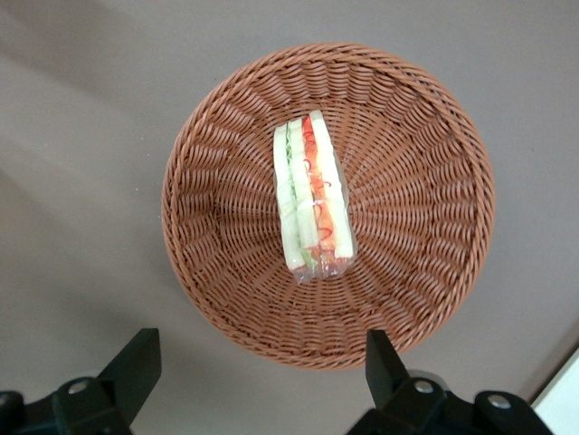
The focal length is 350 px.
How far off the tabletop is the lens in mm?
362
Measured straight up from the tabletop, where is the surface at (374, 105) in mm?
19
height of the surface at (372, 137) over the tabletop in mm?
17
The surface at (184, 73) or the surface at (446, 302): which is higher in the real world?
surface at (446, 302)
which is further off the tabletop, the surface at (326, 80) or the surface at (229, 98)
surface at (229, 98)
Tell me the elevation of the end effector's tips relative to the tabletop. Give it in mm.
212
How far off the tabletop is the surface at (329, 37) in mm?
0
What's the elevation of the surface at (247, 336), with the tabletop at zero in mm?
55
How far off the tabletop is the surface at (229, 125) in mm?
31
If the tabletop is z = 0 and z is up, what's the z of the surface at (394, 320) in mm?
40
